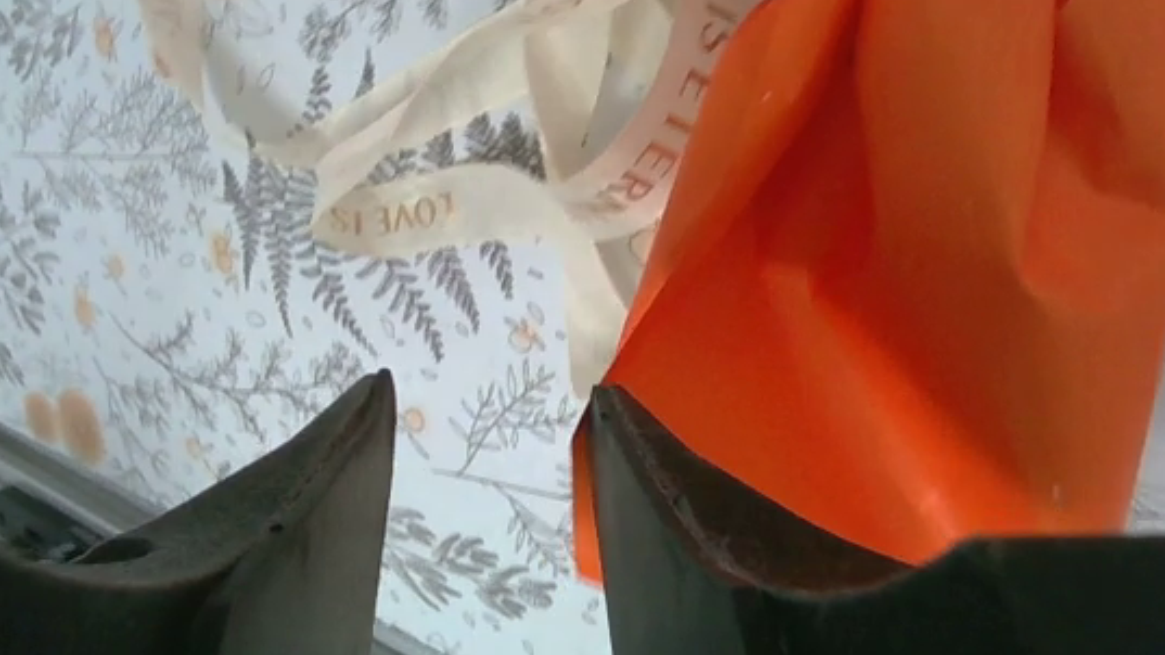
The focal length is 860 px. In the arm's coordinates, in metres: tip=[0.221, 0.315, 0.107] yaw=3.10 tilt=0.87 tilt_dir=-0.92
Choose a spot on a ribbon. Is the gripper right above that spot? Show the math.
Ribbon: at (452, 187)
Where the gripper would land: (605, 347)
Gap right in the image ~ -0.085 m
Gap up in the image ~ 0.023 m
Image right, in the arm's axes = (cos(yaw), sin(yaw)) = (cos(3.10), sin(3.10)) = (-0.999, 0.042)
Image up, in the arm's axes = (-sin(yaw), cos(yaw)) = (-0.042, -0.999)
Move = gap right * image right + gap up * image up = -0.085 * (-0.999, 0.042) + 0.023 * (-0.042, -0.999) = (0.084, -0.027) m
Goal = tip + move = (0.221, 0.315) + (0.084, -0.027) = (0.305, 0.288) m
Length of the move = sqrt(0.084**2 + (-0.027)**2) = 0.088 m
Lined up (within 0.02 m)? 0.088 >= 0.02, so no
